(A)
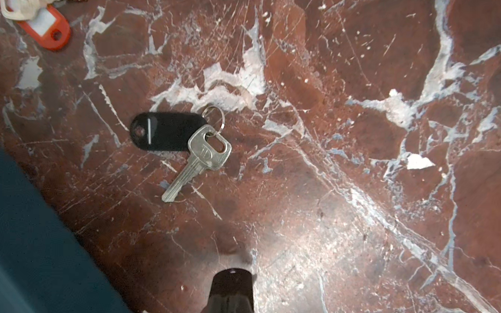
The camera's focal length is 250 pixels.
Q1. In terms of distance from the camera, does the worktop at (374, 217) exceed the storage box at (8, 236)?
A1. Yep

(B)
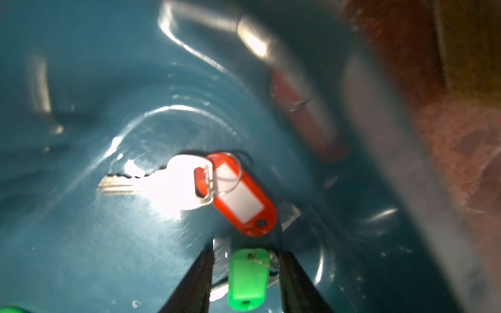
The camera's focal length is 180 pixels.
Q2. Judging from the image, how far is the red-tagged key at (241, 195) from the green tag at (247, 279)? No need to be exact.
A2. Estimated: 4 cm.

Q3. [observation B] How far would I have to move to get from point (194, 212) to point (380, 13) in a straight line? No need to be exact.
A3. About 12 cm.

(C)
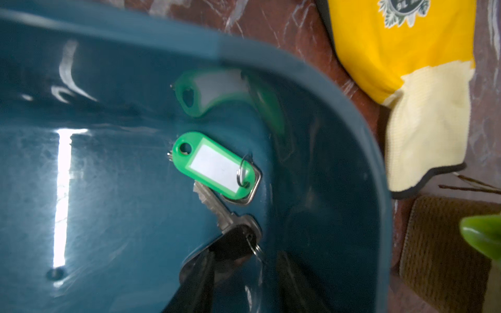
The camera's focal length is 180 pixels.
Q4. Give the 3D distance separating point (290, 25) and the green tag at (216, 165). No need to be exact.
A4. ~9 cm

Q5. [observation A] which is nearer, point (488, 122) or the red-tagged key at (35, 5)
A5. The closer one is the red-tagged key at (35, 5).

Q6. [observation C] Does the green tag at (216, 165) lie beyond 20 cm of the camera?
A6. Nope

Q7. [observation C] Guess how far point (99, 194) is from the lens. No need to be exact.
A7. Somewhere near 9 cm.

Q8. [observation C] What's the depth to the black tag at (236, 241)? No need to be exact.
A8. 11 cm, roughly.

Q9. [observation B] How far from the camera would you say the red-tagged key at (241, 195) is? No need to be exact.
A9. About 9 cm.

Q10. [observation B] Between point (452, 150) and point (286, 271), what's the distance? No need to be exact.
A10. Around 11 cm.

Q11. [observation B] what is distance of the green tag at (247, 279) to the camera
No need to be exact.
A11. The green tag at (247, 279) sits about 9 cm away.

